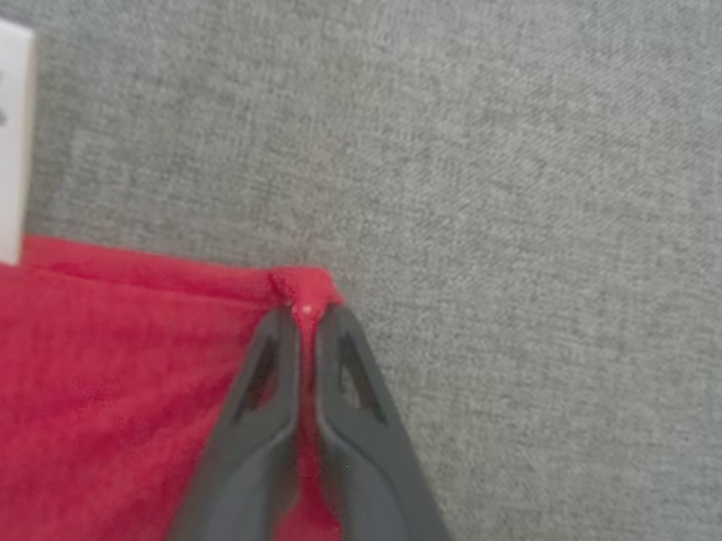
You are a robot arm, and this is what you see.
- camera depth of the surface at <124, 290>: 9 cm.
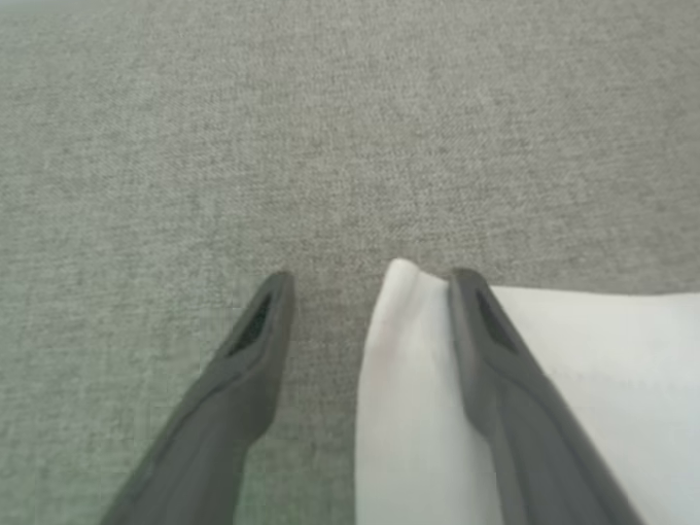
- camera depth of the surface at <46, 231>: 11 cm.
